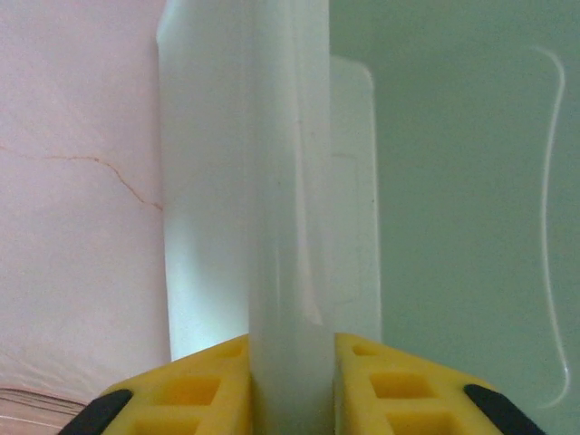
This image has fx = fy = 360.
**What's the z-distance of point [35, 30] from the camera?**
206 mm.

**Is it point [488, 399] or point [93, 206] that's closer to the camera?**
Point [488, 399].

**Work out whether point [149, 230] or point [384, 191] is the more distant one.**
Point [384, 191].

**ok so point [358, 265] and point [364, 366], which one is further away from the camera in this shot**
Point [358, 265].

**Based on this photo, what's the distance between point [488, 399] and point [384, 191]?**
285 mm.

